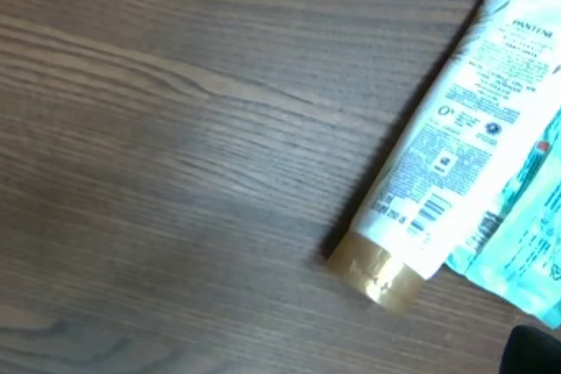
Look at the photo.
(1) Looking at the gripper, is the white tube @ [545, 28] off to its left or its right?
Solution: right
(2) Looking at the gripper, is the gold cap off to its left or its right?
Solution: right
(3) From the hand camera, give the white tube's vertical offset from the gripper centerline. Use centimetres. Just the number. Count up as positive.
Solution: 1.4
